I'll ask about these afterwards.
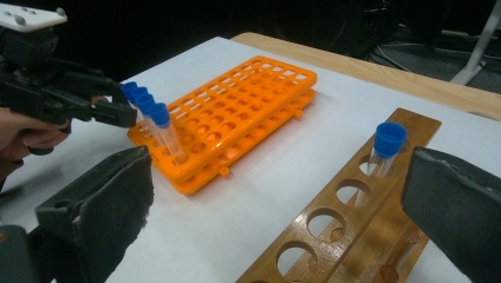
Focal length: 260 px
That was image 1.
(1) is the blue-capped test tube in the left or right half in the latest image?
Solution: left
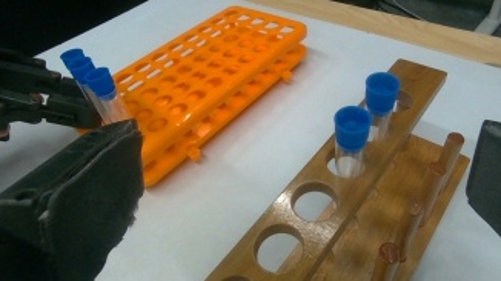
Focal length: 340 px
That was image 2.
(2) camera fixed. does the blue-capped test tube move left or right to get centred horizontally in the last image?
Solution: left
